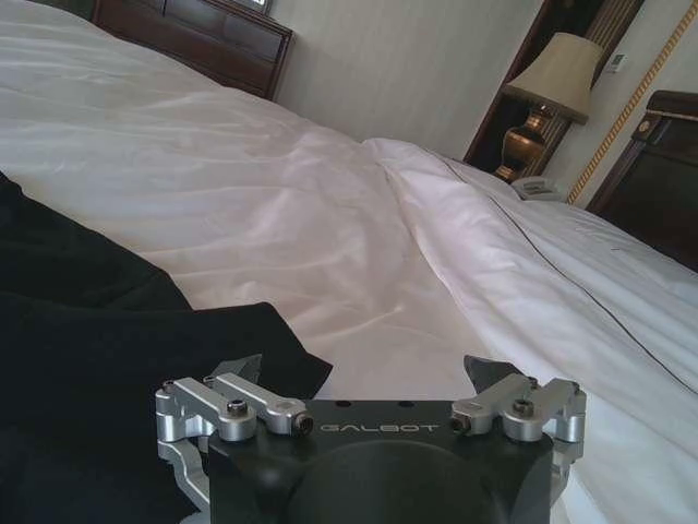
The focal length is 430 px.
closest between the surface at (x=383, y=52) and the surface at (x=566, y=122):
the surface at (x=566, y=122)
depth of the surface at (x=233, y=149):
0.72m
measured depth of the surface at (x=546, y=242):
0.64m
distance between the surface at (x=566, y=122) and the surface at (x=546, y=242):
1.91m
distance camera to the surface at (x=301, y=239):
0.50m
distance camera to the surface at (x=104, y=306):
0.28m
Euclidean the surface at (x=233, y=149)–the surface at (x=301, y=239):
0.30m
